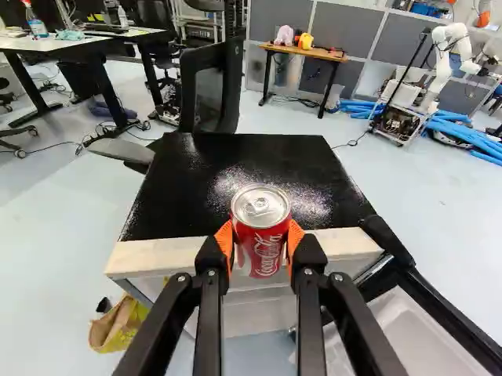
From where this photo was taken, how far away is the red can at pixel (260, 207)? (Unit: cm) about 17.9 cm
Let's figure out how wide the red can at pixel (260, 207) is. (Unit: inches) about 1.9 in
